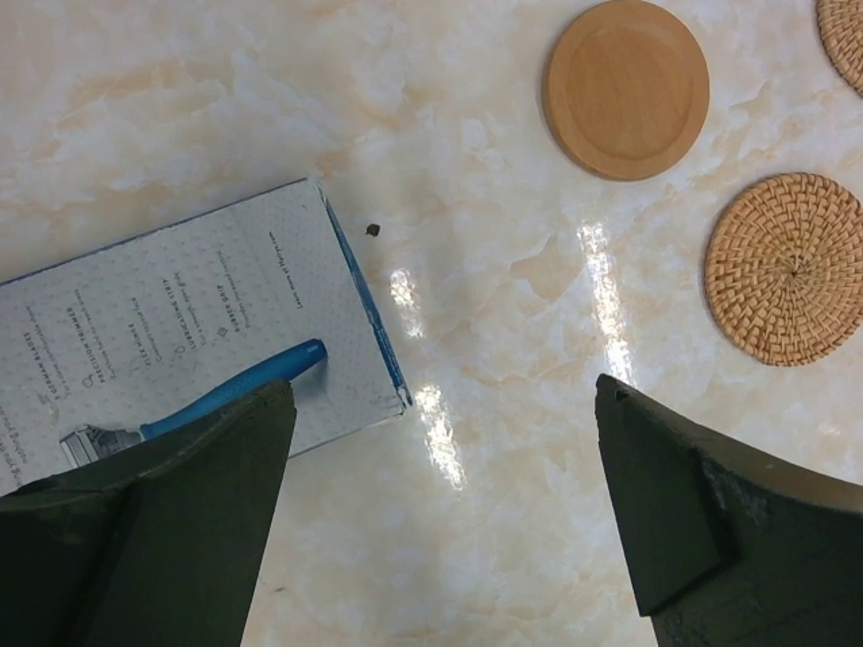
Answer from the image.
Q: Turn this picture through a half turn: is the woven coaster at (784, 268) then on the left or right of it?
A: left
Q: Which half of the photo should I crop off to remove the woven coaster at (784, 268), right or left?
A: right
